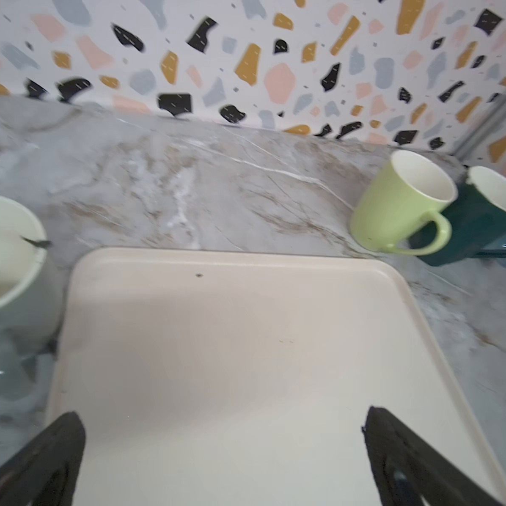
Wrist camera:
how far from the beige tray seen at (x=243, y=351) are the gripper tips right now
In millimeters, please.

173

